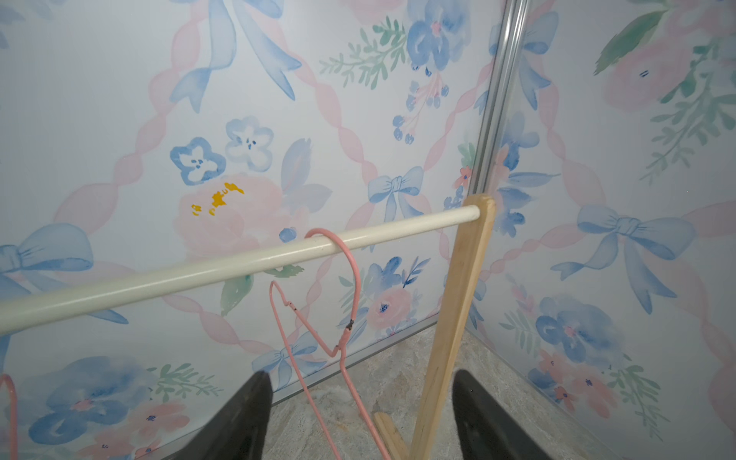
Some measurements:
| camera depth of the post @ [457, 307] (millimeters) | 248 |
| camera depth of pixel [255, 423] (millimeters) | 81 |
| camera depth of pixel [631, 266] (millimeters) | 440 |
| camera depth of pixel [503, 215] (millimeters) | 622 |
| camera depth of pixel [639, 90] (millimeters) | 394 |
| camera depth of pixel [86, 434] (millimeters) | 397 |
